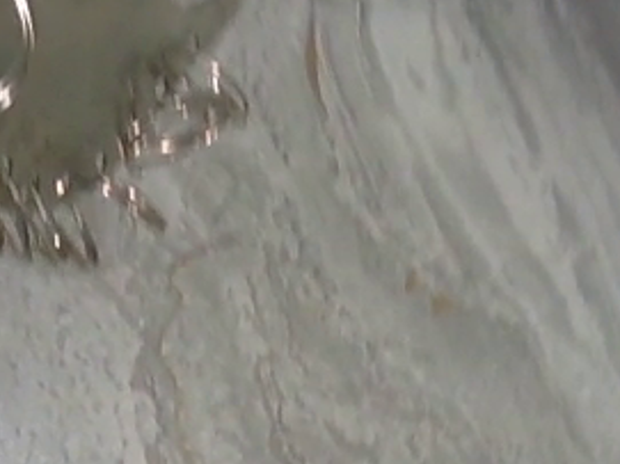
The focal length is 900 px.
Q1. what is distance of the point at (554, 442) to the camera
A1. The camera is 17.8 cm from the point at (554, 442).

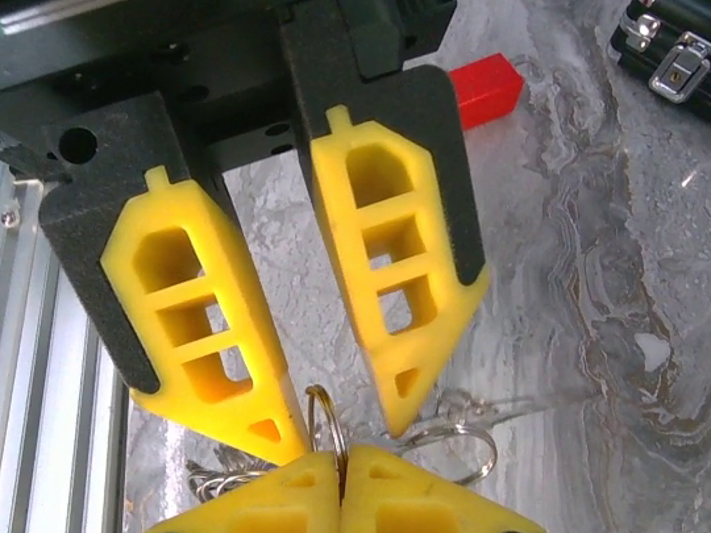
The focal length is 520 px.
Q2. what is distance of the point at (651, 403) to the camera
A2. The camera is 27.5 cm from the point at (651, 403).

